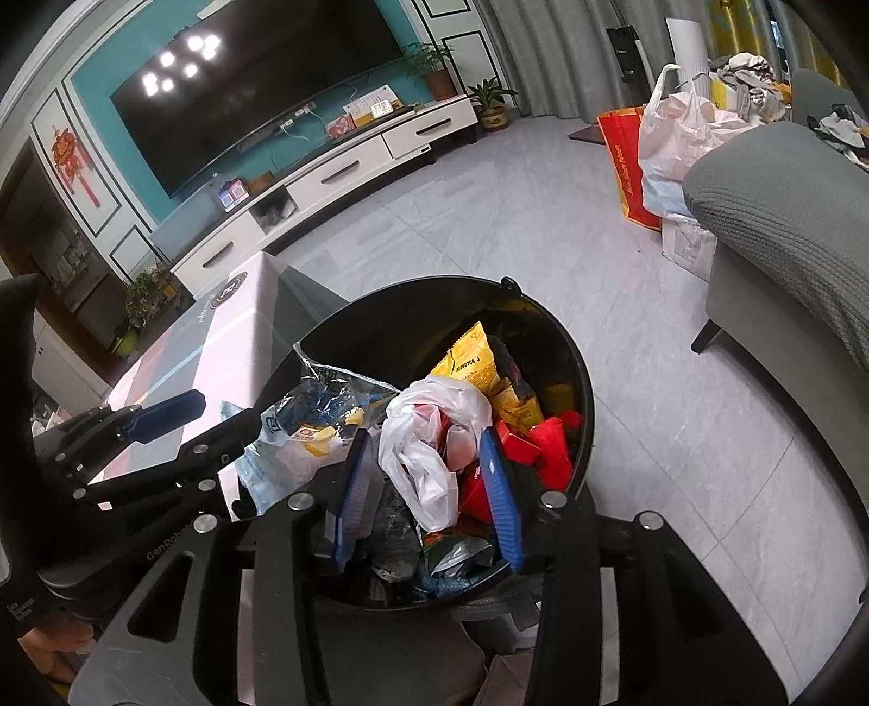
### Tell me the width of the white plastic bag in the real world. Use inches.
2.0 inches

